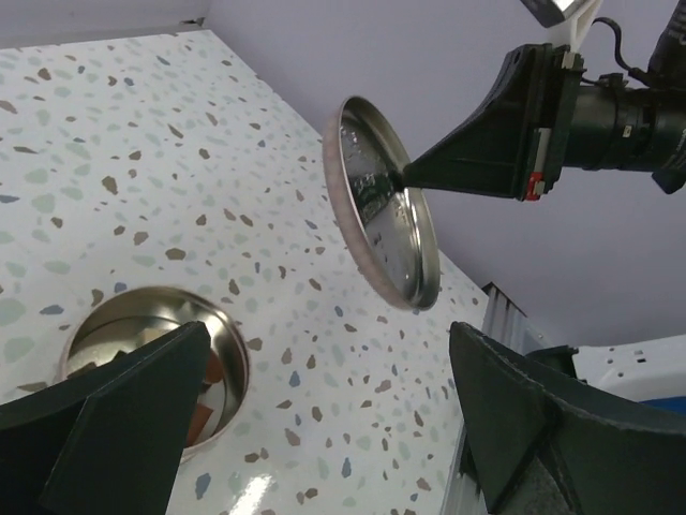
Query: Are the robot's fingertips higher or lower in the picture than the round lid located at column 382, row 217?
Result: Lower.
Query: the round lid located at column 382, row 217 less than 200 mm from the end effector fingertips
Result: Yes.
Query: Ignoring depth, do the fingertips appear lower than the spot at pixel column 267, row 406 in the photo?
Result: No.
